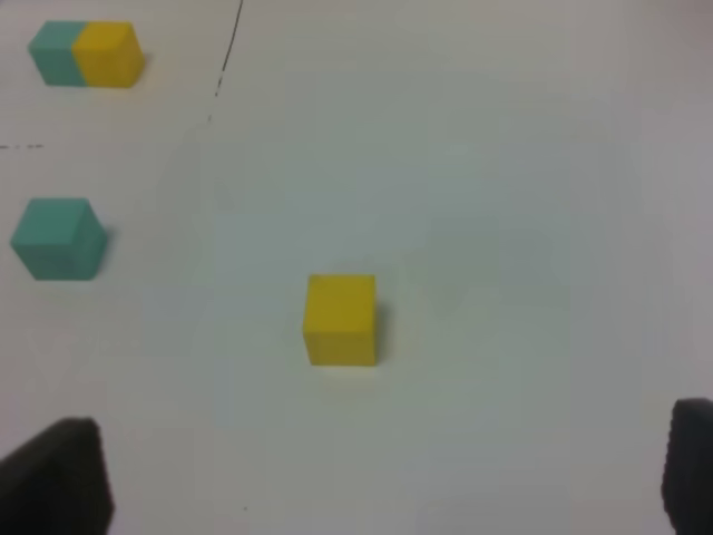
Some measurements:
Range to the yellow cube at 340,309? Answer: Around 38.7 centimeters.
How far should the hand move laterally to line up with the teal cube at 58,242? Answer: About 19.2 centimeters left.
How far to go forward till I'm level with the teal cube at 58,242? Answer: It's 30.8 centimeters.
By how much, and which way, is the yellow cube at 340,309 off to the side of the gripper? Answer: That's 1.2 centimeters left.
